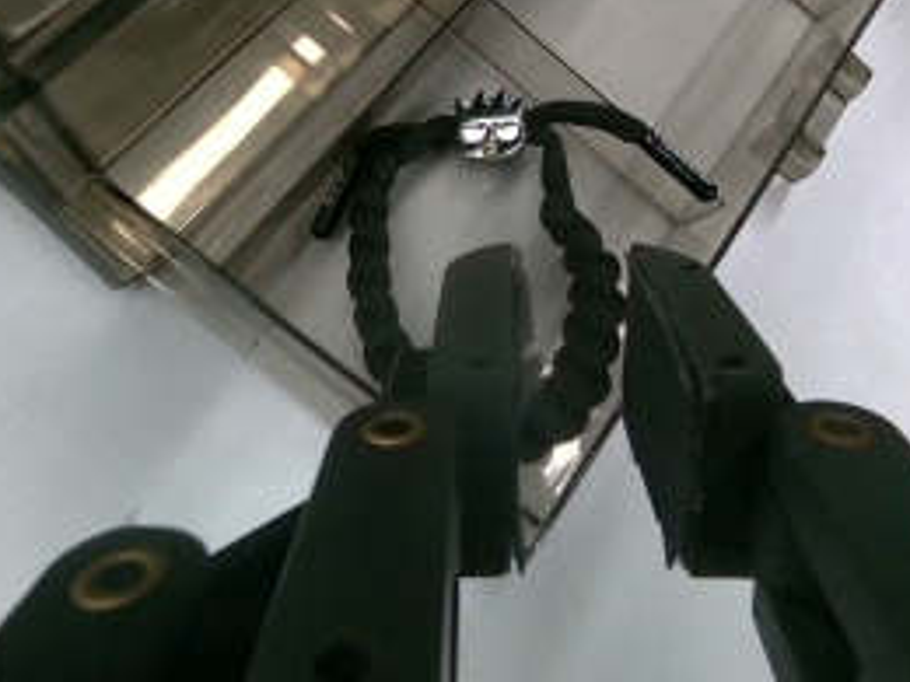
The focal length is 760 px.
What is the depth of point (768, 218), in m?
0.175
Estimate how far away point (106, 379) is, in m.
0.132
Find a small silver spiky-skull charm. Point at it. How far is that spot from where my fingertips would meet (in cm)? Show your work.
Where the fingertips would meet: pixel (566, 305), depth ~ 11.2 cm
Small silver spiky-skull charm: pixel (495, 131), depth ~ 14.8 cm
Forward = object depth - fingertip depth = 14.8 - 11.2 = 3.6 cm
Right of the fingertips ~ -1.0 cm
Down from the fingertips ~ -3.2 cm
Straight-line distance = sqrt(forward**2 + right**2 + down**2) = sqrt(3.6**2 + (-1.0)**2 + (-3.2)**2) = 4.9 cm
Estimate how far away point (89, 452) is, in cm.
12.9
